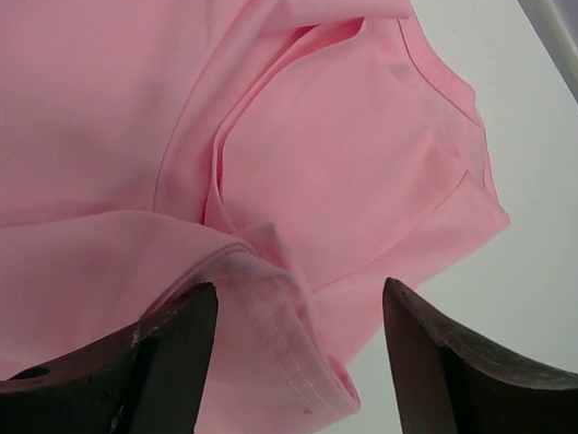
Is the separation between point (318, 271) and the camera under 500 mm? yes
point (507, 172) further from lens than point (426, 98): yes
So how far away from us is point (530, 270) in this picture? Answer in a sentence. The distance from the camera to point (530, 270) comes out to 327 mm.
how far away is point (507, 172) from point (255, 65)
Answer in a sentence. Measured in 3D, the distance from point (255, 65) to point (507, 172) is 198 mm.
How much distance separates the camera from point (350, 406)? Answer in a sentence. In this image, the depth of point (350, 406) is roughly 182 mm.
